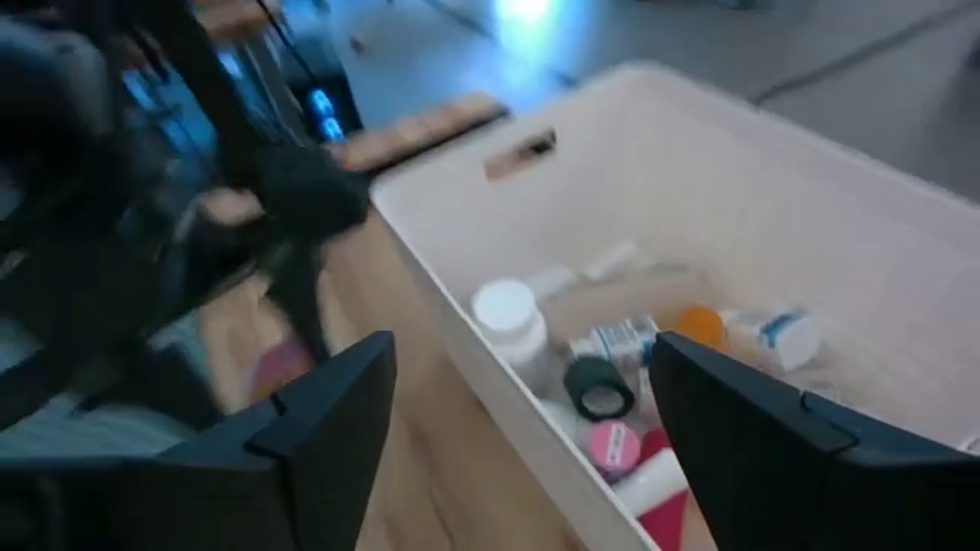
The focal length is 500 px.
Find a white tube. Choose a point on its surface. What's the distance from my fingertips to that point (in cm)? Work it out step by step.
Where the fingertips would meet: at (535, 358), depth: about 10.9 cm
White tube: at (654, 482), depth: about 36.2 cm
Forward = object depth - fingertip depth = 36.2 - 10.9 = 25.3 cm
Right of the fingertips: about 11.2 cm
Down from the fingertips: about 13.4 cm
Total distance = sqrt(forward^2 + right^2 + down^2) = sqrt(25.3^2 + 11.2^2 + 13.4^2) = 30.7 cm
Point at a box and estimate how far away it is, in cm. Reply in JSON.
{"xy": [648, 163], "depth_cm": 50.4}
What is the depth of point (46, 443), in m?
0.485
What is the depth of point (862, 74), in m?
2.230
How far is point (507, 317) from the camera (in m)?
0.398
